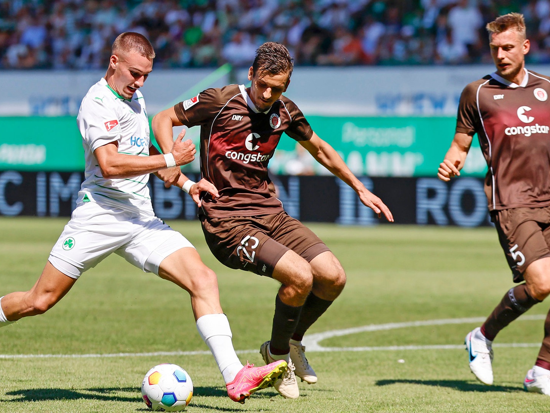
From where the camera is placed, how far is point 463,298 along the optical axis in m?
21.0

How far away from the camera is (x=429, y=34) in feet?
155

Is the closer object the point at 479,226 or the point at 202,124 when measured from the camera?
the point at 202,124

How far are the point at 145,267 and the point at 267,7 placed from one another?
139 feet

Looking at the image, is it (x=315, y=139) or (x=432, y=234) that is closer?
(x=315, y=139)

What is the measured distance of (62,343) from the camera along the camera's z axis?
14.6 meters

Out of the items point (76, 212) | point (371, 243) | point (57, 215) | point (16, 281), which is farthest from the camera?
point (57, 215)

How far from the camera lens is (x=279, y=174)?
144 feet

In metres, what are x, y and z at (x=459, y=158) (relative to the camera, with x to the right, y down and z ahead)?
(1.21, -0.32, 12.17)

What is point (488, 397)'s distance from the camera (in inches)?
441

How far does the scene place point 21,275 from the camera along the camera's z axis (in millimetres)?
23268

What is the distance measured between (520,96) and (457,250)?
19973mm

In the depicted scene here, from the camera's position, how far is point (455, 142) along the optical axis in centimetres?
1223

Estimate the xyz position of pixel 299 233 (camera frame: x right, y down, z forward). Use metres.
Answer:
(0.15, 0.17, 11.35)

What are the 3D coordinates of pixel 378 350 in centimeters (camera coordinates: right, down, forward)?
(83, 116, 1494)

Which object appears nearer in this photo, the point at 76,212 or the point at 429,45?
the point at 76,212

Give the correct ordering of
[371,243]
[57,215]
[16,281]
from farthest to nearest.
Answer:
[57,215] → [371,243] → [16,281]

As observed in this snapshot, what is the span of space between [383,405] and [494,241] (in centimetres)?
2595

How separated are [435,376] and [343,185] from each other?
26864 millimetres

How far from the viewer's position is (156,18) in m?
53.3

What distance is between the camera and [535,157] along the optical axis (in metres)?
11.9

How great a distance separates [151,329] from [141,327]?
199 millimetres

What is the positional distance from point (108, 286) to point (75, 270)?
11.8m
